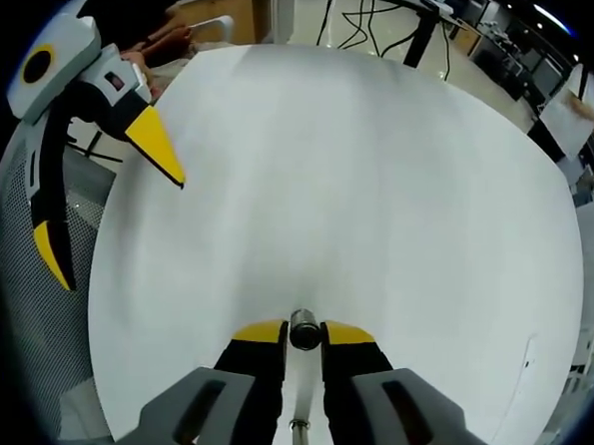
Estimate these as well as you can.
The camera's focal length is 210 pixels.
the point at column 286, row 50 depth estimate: 10.1 inches
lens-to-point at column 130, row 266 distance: 5.9 inches
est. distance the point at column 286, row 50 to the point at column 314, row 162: 9.3 inches
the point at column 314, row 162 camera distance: 7.2 inches
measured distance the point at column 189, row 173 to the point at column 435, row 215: 9.4 inches
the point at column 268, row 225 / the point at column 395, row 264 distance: 4.2 inches
